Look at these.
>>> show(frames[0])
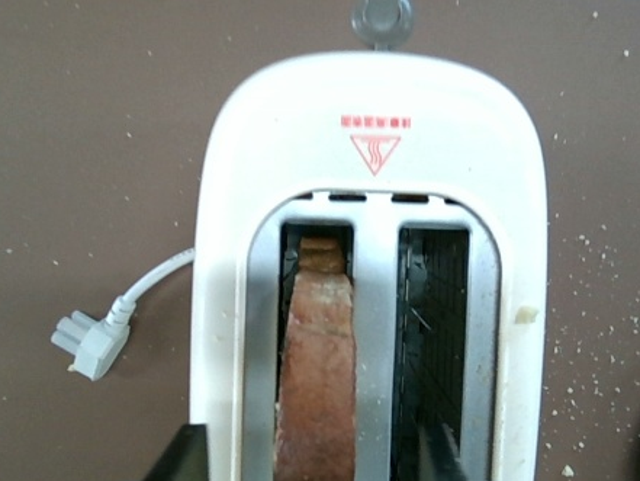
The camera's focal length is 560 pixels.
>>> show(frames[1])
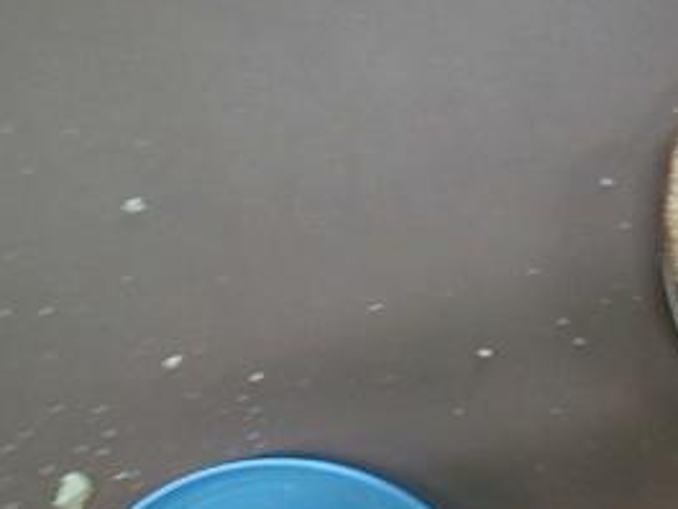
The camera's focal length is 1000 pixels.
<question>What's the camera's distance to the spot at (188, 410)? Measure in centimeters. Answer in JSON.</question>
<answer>{"value_cm": 45.2}</answer>
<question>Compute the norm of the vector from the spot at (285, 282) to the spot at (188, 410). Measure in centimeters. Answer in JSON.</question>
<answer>{"value_cm": 7.2}</answer>
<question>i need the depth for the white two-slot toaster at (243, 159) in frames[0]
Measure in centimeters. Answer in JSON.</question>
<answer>{"value_cm": 19.2}</answer>
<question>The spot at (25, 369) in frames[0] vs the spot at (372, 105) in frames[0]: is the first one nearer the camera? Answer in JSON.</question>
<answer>{"value": false}</answer>
